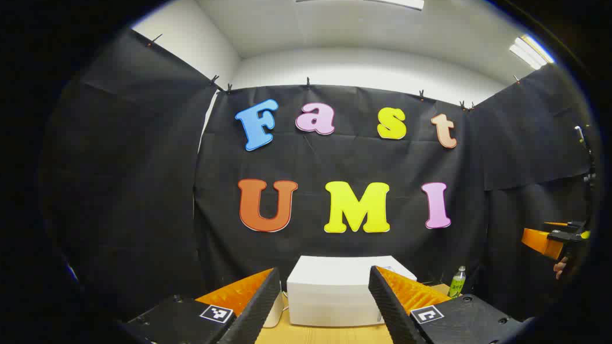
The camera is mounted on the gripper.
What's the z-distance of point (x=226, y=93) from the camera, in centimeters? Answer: ~105.6 cm.
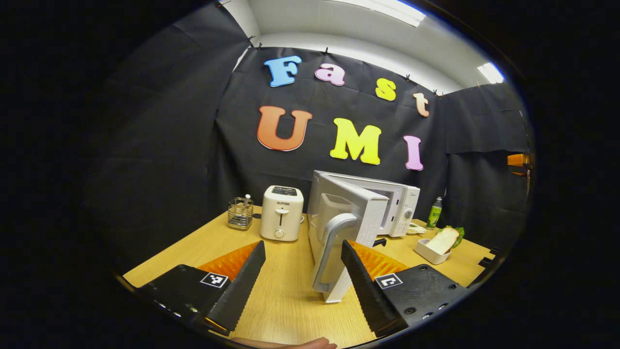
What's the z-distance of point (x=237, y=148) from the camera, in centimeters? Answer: ~74.4 cm.
